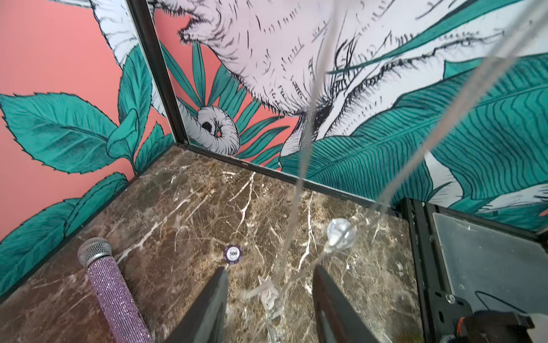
Input: Operator question: is the purple chip at 233,253 on the right of the gripper? (Y/N)
Output: N
Input: Give me the range from the camera to the purple chip at 233,253. (Unit: millimetres)
Output: 405mm
